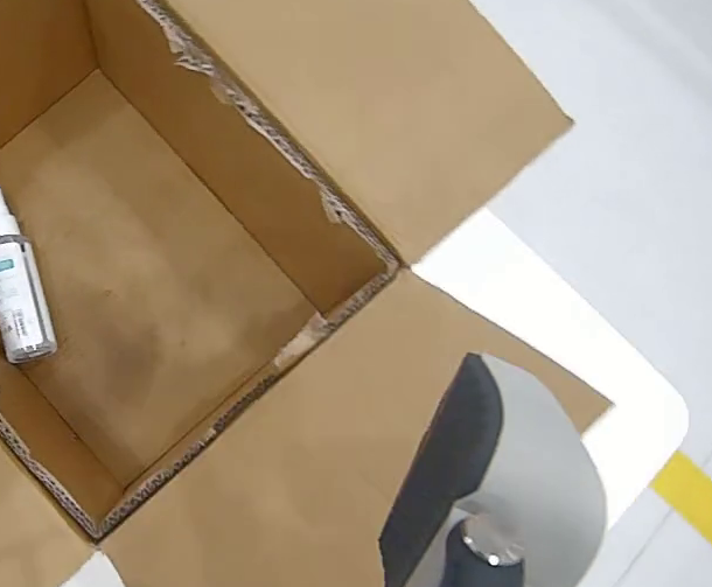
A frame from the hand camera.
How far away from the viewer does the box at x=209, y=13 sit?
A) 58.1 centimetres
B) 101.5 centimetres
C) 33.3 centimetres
C) 33.3 centimetres

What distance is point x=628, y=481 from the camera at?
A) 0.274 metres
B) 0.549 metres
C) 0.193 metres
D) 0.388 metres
B) 0.549 metres

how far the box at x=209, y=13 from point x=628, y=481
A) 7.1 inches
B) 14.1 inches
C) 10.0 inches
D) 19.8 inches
D) 19.8 inches

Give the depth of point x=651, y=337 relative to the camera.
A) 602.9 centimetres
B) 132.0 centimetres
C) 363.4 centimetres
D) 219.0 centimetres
B) 132.0 centimetres

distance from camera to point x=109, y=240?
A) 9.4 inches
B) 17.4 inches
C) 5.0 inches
B) 17.4 inches

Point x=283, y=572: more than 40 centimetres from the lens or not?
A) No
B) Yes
A) No

